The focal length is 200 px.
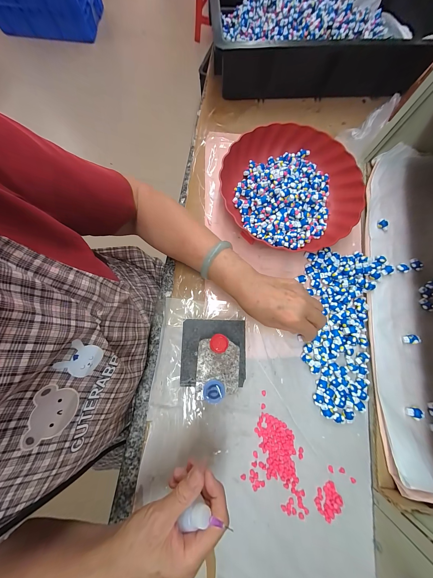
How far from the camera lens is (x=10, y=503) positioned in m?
0.167

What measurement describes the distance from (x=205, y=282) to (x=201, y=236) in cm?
8.8

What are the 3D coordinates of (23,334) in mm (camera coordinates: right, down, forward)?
(-150, 35, 155)

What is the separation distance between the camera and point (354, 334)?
1.032 ft

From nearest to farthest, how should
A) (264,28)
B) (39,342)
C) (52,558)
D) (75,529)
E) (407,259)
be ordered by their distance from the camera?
(39,342) → (52,558) → (75,529) → (407,259) → (264,28)

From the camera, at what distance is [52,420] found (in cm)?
18.7

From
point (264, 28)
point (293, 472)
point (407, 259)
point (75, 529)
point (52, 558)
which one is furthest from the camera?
point (264, 28)

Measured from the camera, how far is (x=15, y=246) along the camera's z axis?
0.158m

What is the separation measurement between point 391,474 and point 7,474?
43.4 centimetres

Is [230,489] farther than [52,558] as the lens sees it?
Yes

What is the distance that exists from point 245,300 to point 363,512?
0.345 metres

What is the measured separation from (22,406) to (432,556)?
1.410ft

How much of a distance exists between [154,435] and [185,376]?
0.340 feet

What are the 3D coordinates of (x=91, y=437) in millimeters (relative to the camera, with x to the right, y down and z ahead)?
(-137, 162, 219)

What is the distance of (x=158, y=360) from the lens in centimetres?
32.6

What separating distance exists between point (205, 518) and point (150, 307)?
0.885 ft

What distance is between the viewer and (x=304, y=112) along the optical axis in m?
0.448

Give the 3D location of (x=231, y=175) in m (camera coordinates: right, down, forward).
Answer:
(0.026, -0.207, 0.365)

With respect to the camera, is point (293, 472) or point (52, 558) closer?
point (52, 558)

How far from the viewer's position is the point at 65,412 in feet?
0.639

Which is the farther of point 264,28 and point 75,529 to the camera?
point 264,28

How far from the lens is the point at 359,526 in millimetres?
277

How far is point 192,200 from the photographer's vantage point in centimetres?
38.3
